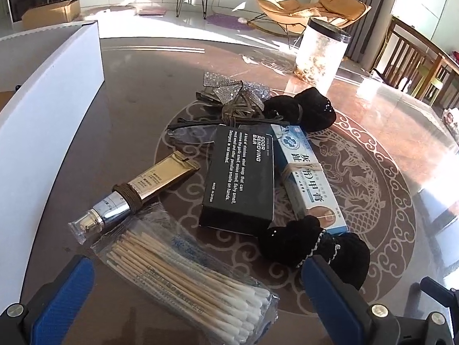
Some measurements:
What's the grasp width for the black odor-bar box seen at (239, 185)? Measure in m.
approx. 0.058 m
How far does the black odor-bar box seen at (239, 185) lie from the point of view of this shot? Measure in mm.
approx. 205 mm
